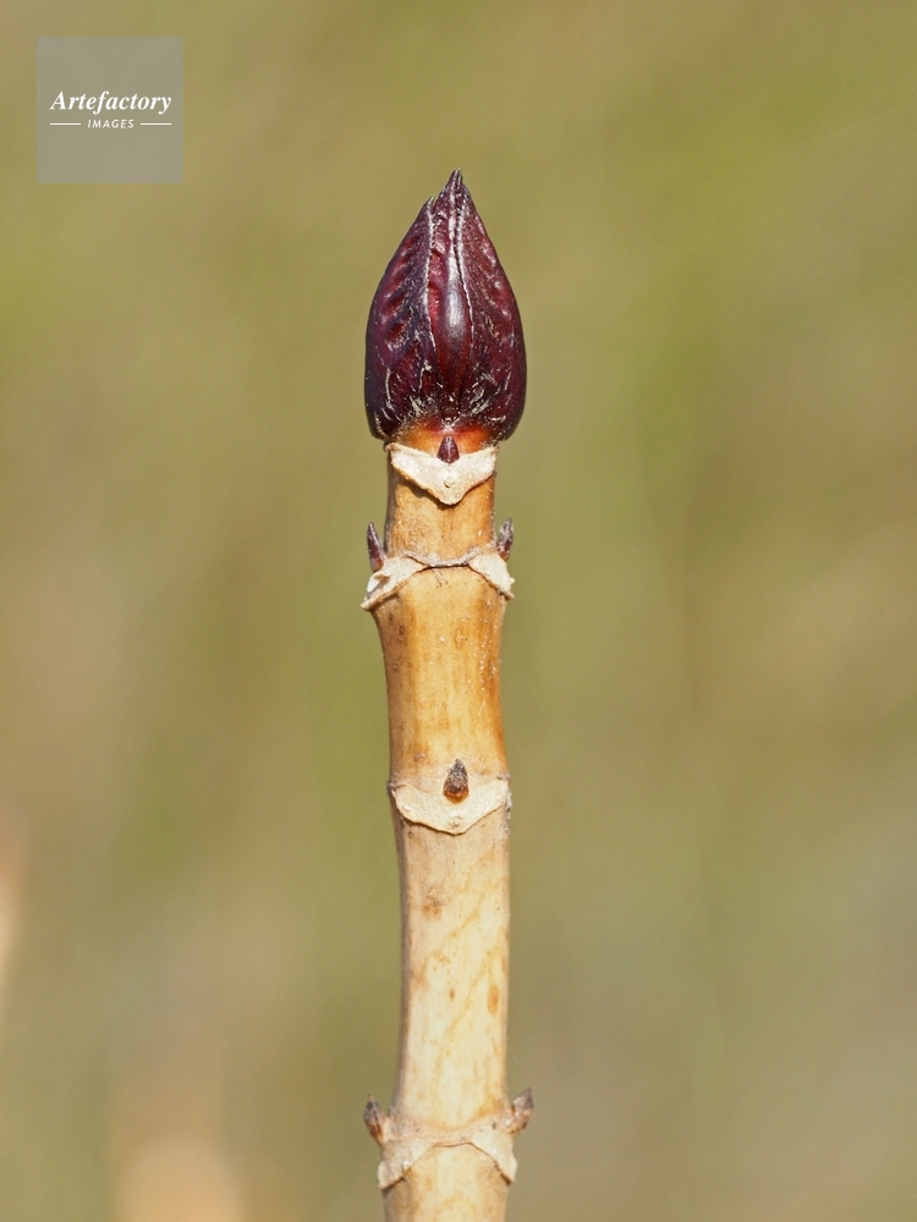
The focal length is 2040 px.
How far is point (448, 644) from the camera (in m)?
0.106
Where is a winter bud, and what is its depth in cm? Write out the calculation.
Pixel: (444, 336)
Opposite edges: (444, 458), (456, 170)
Span in the image = √((456 − 444)² + (458 − 170)²) = 288 px
Physical span ≈ 1.5 cm
Distance = focal length × physical span / span in the image = 2040 × 1.5 / 288 = 10.6 cm
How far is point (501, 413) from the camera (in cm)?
10.7
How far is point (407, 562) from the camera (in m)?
0.106
